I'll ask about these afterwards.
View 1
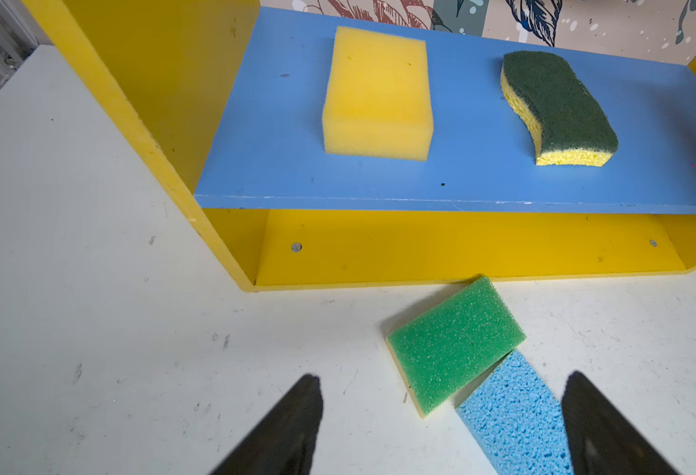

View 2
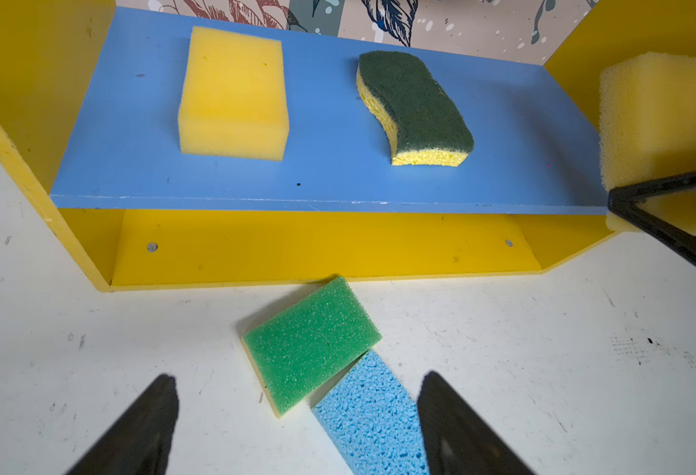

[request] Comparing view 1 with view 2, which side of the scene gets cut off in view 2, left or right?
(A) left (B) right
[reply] (A) left
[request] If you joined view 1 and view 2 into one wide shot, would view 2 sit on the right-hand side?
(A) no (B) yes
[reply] (B) yes
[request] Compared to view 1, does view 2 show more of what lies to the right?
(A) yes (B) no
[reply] (A) yes
